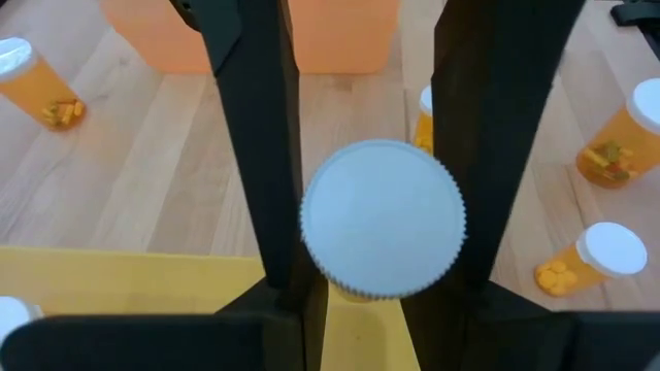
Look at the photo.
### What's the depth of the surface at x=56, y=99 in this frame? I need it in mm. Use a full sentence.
Relative to the camera, the surface at x=56, y=99 sits at a depth of 284 millimeters.

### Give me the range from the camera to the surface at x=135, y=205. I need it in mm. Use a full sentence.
By my estimate, the surface at x=135, y=205 is 257 millimeters from the camera.

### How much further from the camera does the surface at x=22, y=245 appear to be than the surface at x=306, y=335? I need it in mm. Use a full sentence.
The surface at x=22, y=245 is farther from the camera than the surface at x=306, y=335 by 178 millimeters.

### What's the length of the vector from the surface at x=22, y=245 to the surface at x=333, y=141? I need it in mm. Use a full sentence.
Between the surface at x=22, y=245 and the surface at x=333, y=141, the distance is 246 millimeters.

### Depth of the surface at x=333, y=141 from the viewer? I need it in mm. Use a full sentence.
The distance from the camera to the surface at x=333, y=141 is 276 millimeters.

